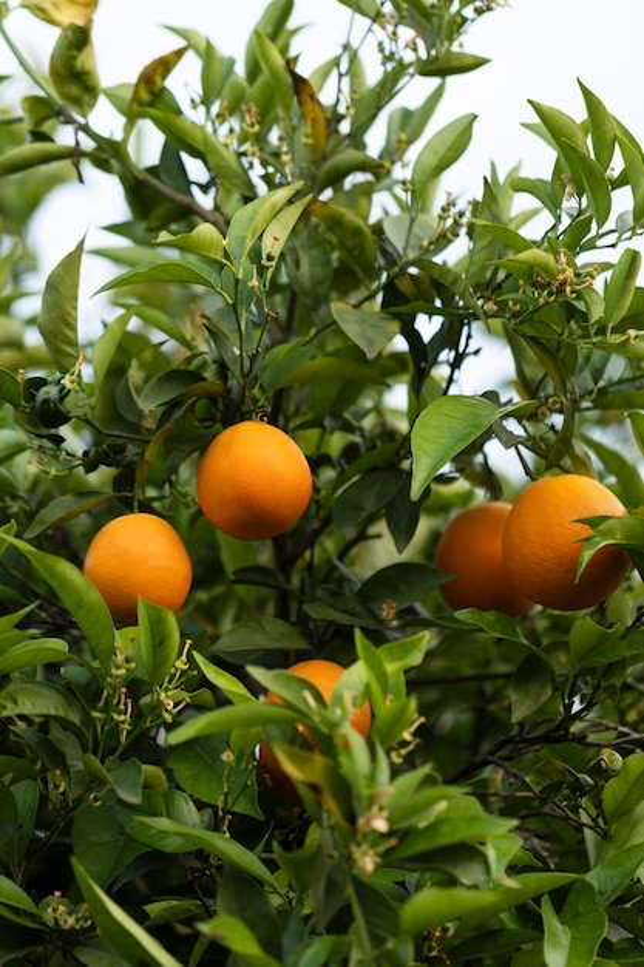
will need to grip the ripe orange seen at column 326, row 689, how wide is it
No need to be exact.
About 8 cm.
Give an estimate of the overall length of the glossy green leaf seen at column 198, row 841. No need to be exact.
About 8 cm.
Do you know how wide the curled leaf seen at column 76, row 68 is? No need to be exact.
About 3 cm.
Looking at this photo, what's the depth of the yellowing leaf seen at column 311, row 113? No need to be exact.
About 135 cm.
